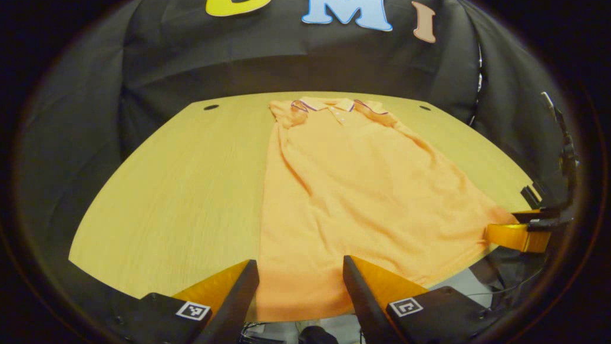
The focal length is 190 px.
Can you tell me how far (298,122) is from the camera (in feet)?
1.35

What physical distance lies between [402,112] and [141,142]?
4.264ft

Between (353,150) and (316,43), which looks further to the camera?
(316,43)

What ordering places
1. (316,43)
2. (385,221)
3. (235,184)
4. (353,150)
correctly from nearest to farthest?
(385,221), (235,184), (353,150), (316,43)

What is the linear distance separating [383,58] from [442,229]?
79.8 cm

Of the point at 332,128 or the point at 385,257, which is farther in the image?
the point at 332,128

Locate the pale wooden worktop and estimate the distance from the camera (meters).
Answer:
[181,187], 0.238 meters

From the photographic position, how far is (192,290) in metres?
0.08

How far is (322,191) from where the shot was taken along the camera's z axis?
238mm

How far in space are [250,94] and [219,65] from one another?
0.21 meters

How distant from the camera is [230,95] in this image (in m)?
0.71

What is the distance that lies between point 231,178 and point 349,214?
6.82 inches

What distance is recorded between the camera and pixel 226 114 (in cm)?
50.3

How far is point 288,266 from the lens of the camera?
0.15 meters

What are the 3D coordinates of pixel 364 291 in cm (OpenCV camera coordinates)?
(3.5, 7.8, 8.5)

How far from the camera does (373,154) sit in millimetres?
317

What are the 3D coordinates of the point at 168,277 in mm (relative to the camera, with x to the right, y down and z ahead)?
(-139, 121, 123)

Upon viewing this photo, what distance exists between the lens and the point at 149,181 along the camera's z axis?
0.799 ft
